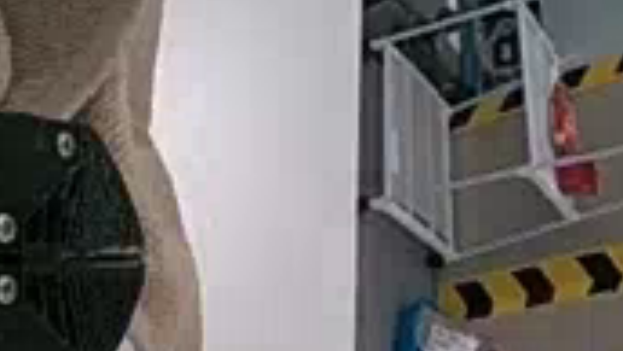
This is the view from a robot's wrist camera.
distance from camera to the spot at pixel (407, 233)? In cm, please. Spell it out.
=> two hundred twenty-five centimetres
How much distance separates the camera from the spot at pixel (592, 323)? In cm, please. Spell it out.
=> two hundred twenty-eight centimetres
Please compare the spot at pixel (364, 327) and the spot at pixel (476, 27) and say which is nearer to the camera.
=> the spot at pixel (364, 327)
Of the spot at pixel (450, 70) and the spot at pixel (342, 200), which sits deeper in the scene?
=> the spot at pixel (450, 70)
